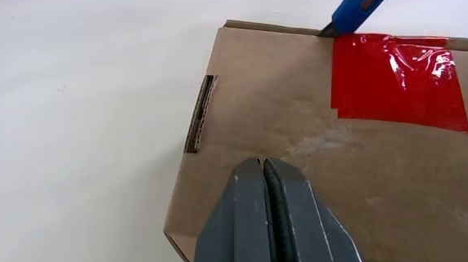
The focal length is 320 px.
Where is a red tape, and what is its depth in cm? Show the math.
Location: (389, 77)
Edges: (332, 78), (459, 85)
Span in pixels = √((459 - 332)² + (85 - 78)²) = 127 px
True span ≈ 4.5 cm
Depth = focal length × true span / span in pixels = 320 × 4.5 / 127 = 11.3 cm
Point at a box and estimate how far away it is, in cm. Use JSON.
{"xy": [414, 192], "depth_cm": 9.5}
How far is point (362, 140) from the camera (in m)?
0.106
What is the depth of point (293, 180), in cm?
7.8
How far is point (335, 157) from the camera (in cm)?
10.4
